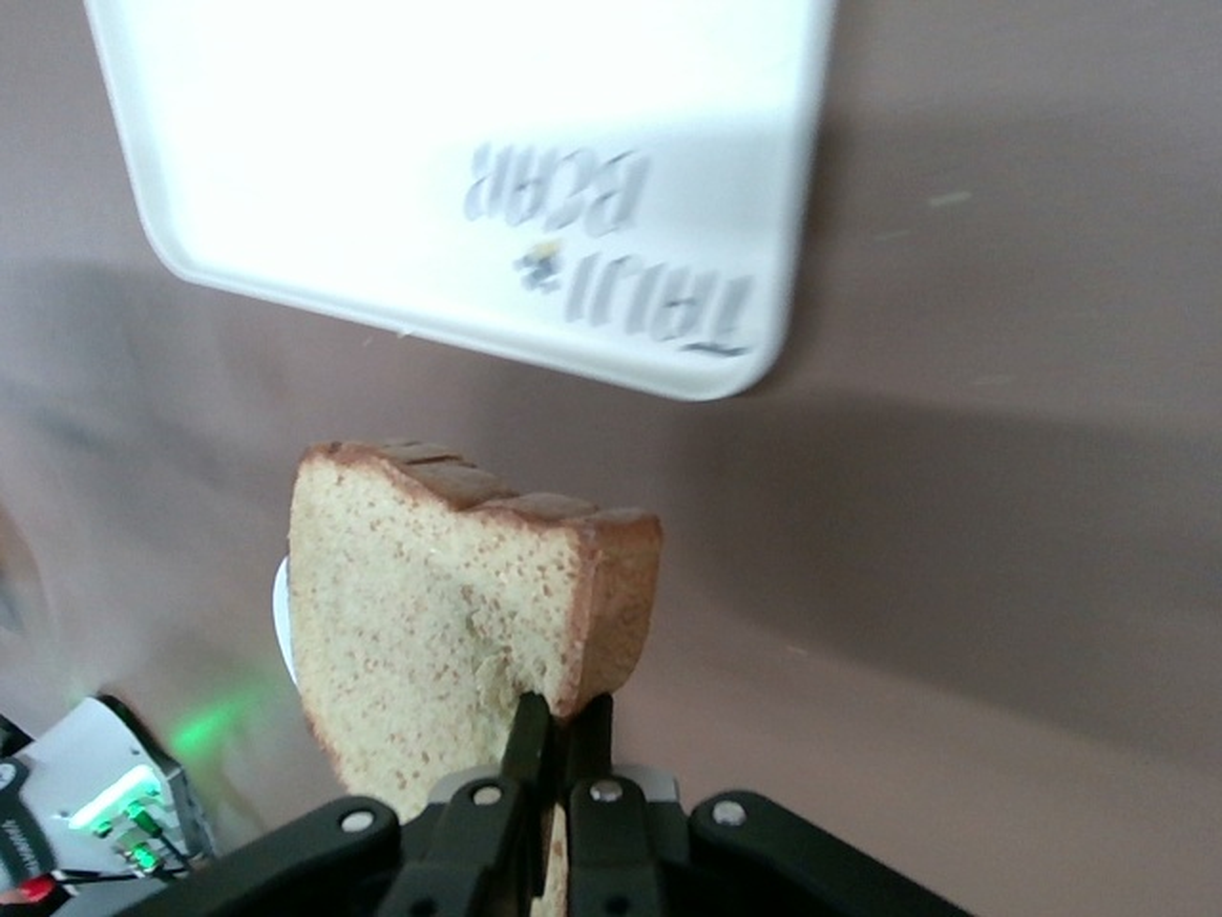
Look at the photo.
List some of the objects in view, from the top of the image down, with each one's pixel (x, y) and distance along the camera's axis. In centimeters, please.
- white plastic tray: [610, 191], 27.9 cm
- electronic device: [86, 803], 79.0 cm

